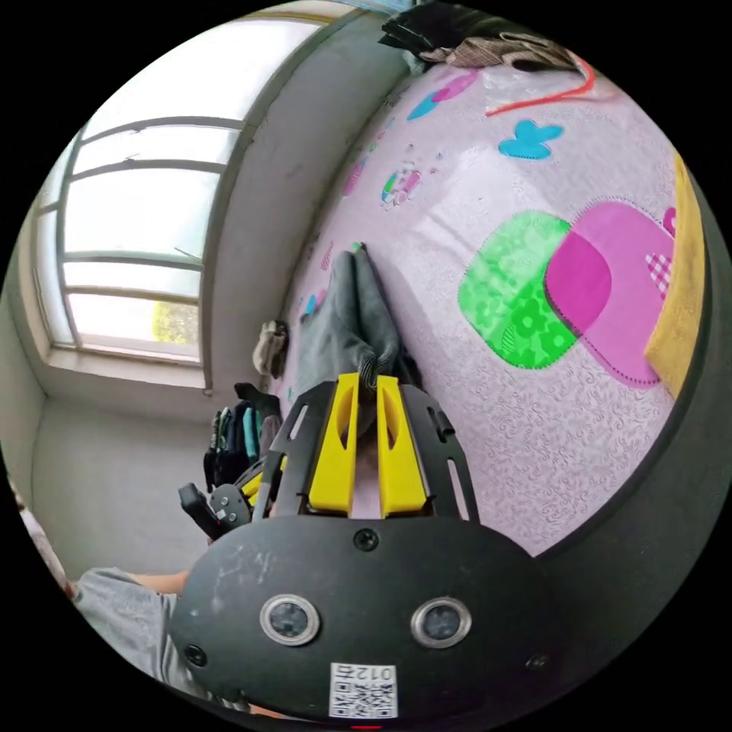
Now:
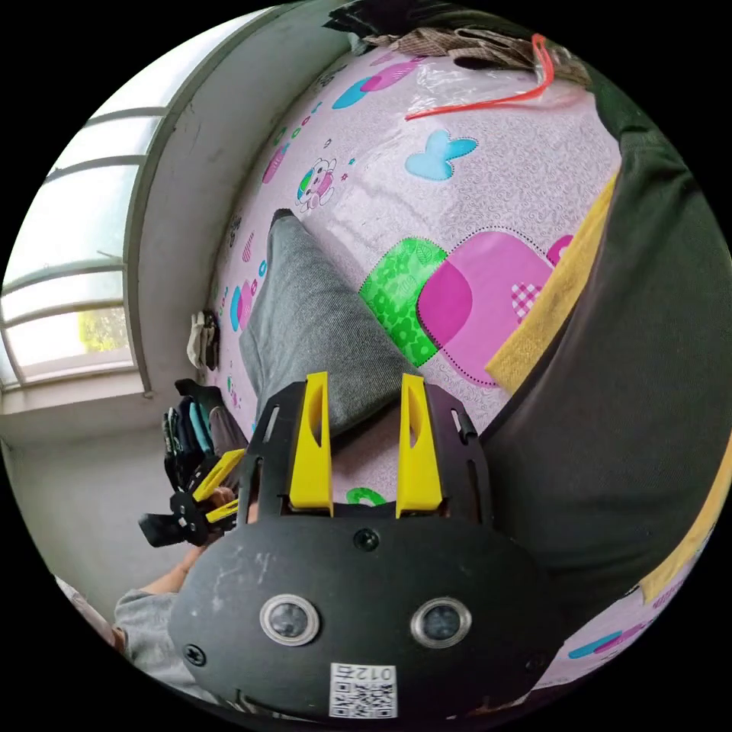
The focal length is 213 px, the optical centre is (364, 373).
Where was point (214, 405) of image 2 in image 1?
[270, 413]
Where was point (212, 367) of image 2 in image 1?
[276, 376]
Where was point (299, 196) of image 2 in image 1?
[383, 197]
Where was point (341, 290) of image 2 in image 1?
moved
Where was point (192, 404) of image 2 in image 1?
[248, 409]
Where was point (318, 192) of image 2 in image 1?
[405, 189]
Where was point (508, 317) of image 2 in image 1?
[652, 292]
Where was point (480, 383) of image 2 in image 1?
[633, 383]
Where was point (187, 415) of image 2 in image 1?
[241, 419]
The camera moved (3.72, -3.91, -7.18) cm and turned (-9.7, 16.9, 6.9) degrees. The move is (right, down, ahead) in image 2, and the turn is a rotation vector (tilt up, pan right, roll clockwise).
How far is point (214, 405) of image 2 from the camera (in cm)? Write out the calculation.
Match in image 1: (270, 413)
Lens distortion: too large to triangulate
Estimated depth ≈ 82.6 cm
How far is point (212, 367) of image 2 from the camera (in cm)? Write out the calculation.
Match in image 1: (276, 376)
Lens distortion: too large to triangulate
Estimated depth ≈ 86.4 cm
